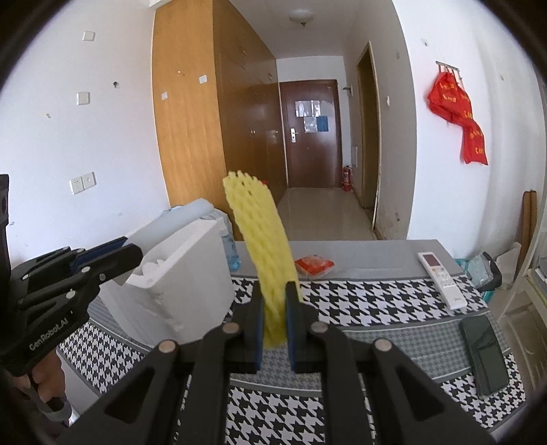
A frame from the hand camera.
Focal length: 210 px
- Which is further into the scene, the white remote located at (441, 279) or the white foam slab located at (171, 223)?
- The white remote.
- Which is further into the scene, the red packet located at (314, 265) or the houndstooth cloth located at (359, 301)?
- The red packet.
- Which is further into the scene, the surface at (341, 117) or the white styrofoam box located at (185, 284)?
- The surface at (341, 117).
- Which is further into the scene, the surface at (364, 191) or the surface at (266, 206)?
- The surface at (364, 191).
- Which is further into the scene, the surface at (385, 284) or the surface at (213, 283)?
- The surface at (385, 284).
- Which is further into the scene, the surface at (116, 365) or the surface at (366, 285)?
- The surface at (366, 285).
